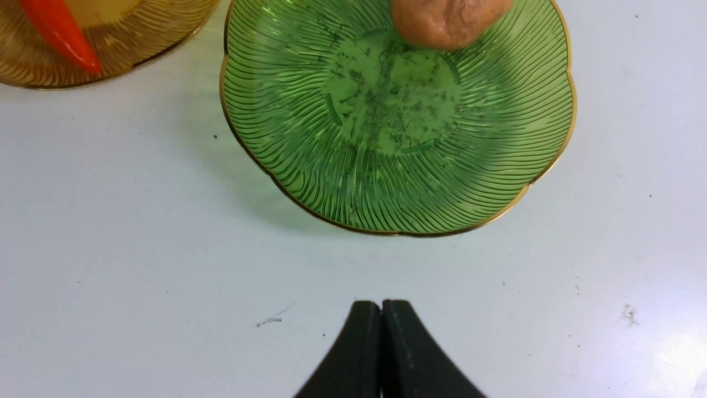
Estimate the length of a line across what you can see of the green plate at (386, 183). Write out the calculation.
Physical size ≈ 24.3 cm
Opposite edges: (226, 118), (575, 118)
Size in pixels = 575 − 226 = 349 px
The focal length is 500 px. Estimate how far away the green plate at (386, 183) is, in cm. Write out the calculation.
Distance from the camera = focal length × physical size ÷ size in pixels = 500 × 24.3 ÷ 349 = 34.8 cm
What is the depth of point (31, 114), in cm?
36.8
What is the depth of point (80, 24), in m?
0.379
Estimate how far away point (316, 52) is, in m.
0.393
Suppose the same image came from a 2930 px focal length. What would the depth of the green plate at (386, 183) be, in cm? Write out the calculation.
Distance from the camera = focal length × physical size ÷ size in pixels = 2930 × 24.3 ÷ 349 = 204.0 cm
